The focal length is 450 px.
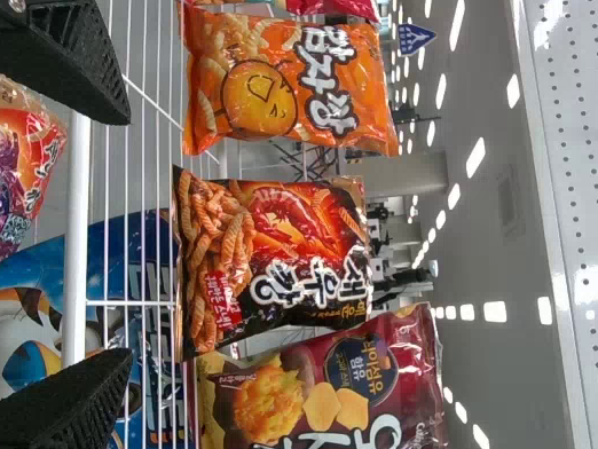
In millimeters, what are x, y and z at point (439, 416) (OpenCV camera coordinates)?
(138, 190, 435)

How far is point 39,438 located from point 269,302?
30.0 centimetres

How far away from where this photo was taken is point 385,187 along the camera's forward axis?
248.28 inches

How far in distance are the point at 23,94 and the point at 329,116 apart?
0.313 meters

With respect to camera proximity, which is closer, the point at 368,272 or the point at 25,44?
the point at 25,44

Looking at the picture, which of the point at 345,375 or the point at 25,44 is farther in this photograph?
the point at 345,375

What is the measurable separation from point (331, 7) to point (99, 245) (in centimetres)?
36.0

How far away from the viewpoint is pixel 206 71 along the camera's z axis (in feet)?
1.430

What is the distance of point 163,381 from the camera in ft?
1.443

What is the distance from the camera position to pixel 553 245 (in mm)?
450

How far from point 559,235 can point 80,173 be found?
43.7cm

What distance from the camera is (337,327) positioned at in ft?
1.451

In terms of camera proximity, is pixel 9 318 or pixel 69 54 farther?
pixel 9 318

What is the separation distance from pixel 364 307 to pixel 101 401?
1.187ft

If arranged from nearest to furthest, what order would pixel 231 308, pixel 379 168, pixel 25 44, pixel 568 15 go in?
1. pixel 25 44
2. pixel 231 308
3. pixel 568 15
4. pixel 379 168

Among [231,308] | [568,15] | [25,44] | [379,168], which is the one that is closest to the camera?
[25,44]

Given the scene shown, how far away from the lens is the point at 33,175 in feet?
1.629

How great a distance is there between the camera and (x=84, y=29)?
126 millimetres

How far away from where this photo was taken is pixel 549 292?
17.68 inches

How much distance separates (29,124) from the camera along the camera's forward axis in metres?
0.478

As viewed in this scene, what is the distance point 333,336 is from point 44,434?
35.1 cm

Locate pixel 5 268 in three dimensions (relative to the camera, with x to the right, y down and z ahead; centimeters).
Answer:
(-28.5, 4.3, 44.2)

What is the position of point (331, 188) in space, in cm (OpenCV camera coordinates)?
(3.4, -3.7, 46.7)
